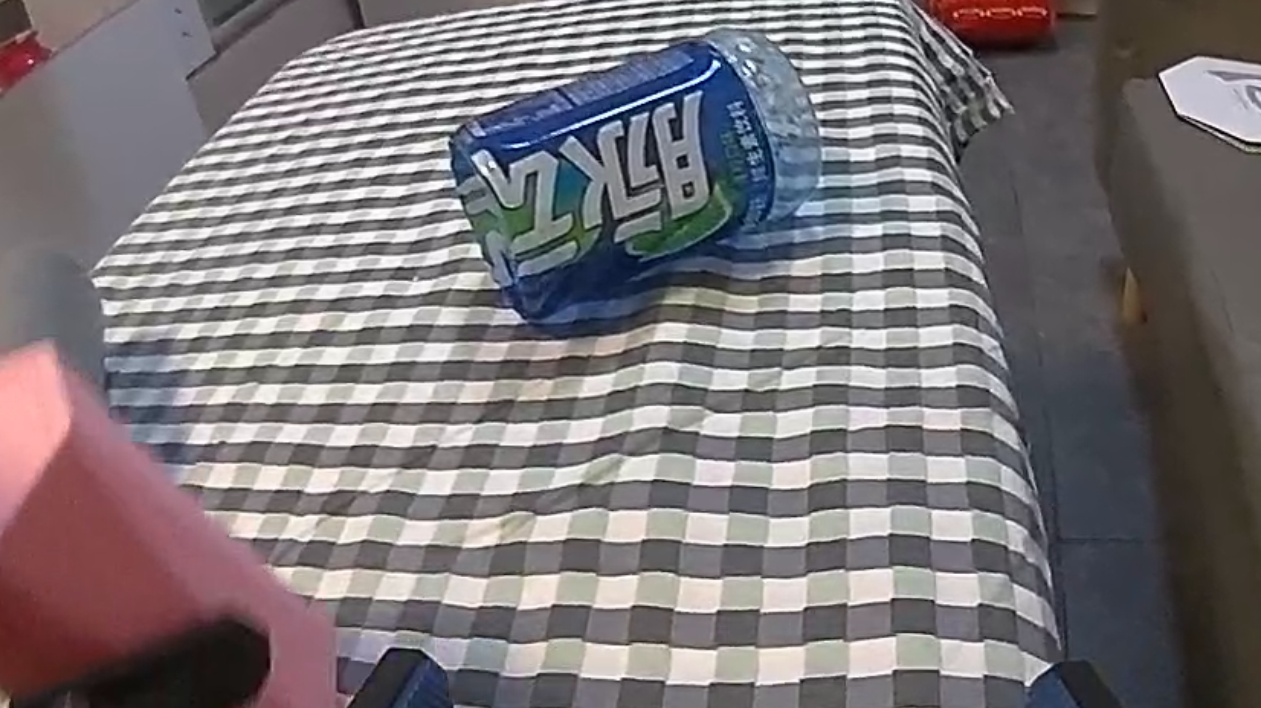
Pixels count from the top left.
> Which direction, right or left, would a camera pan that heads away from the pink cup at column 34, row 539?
right
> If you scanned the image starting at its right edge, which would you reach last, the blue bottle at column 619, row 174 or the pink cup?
the pink cup
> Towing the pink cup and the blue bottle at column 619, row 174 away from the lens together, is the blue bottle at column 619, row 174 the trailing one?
no
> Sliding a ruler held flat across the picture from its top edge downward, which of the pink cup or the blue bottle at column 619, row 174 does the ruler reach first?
the blue bottle
